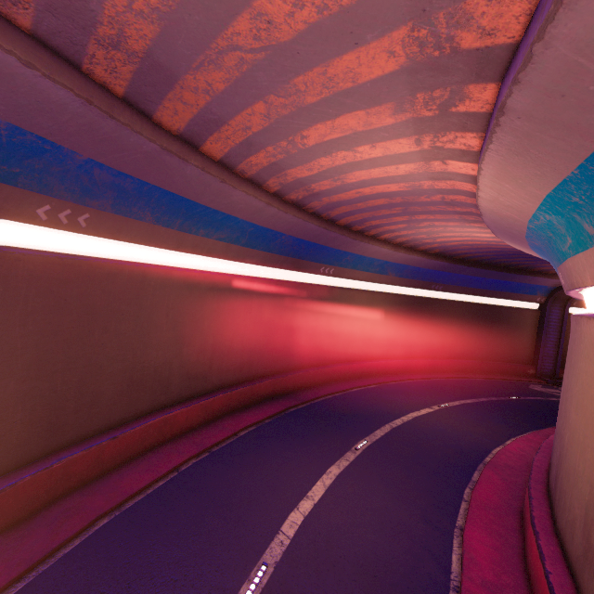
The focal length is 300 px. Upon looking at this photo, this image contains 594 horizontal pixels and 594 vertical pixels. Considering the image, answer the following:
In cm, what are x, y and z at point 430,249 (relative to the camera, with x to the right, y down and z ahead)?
(1105, -397, 2464)

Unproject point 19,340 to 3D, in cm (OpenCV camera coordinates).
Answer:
(-781, 121, 834)

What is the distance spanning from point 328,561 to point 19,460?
941 cm

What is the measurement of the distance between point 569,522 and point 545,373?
109 feet

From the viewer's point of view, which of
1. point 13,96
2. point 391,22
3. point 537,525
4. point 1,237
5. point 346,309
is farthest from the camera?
point 346,309

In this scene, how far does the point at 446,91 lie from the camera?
19.4 ft

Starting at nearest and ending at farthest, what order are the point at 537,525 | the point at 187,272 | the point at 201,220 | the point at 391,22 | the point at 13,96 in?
the point at 391,22 → the point at 13,96 → the point at 537,525 → the point at 201,220 → the point at 187,272

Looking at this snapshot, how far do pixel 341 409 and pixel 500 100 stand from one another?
17.5 metres

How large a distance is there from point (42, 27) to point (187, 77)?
8.03ft

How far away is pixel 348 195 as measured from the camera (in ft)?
45.2

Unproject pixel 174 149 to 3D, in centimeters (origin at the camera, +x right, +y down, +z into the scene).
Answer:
(-354, -427, 862)

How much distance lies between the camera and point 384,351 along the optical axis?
28469mm

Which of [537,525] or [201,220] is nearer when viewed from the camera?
[537,525]

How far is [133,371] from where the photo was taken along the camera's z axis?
1187 cm

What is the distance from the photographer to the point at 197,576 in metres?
7.59

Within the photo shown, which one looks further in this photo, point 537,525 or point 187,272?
point 187,272

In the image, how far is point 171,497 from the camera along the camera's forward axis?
10.1 m

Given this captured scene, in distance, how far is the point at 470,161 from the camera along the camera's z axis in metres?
8.27

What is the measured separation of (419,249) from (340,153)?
17107 mm

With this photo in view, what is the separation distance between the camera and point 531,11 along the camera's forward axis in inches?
152

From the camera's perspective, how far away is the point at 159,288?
1251 centimetres

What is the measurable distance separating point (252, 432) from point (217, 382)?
3290mm

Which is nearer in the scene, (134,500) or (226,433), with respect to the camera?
(134,500)
